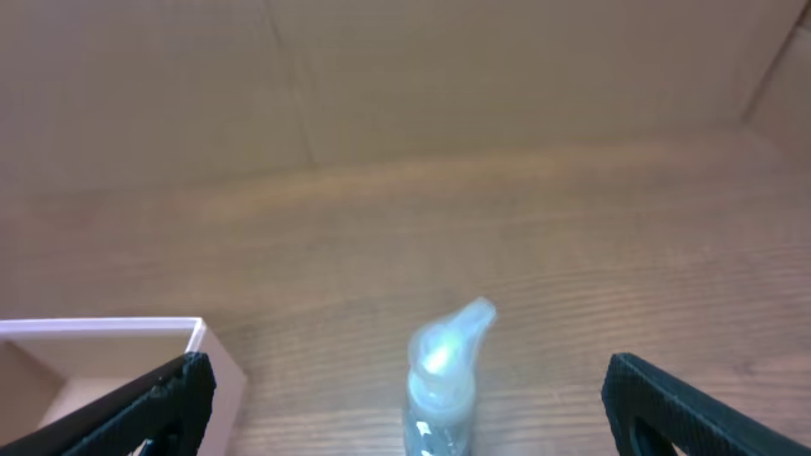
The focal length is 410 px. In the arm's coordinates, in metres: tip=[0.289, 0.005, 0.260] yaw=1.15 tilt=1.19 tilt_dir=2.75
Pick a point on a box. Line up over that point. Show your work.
Box: at (71, 359)
Spot straight below the gripper: below the picture
Error right in the picture ≈ -0.322 m
Error up in the picture ≈ 0.127 m
Picture right, in the arm's axes = (cos(yaw), sin(yaw)) = (cos(1.15), sin(1.15)) = (0.408, 0.913)
Picture up, in the arm's axes = (-sin(yaw), cos(yaw)) = (-0.913, 0.408)
Move = error right × picture right + error up × picture up = -0.322 × (0.408, 0.913) + 0.127 × (-0.913, 0.408) = (-0.247, -0.242) m
New position = tip + move = (0.289, 0.005) + (-0.247, -0.242) = (0.042, -0.237) m
Length of the move = √((-0.247)² + (-0.242)²) = 0.346 m
Lined up to begin with (within 0.02 m)? 0.346 ≥ 0.02, so no
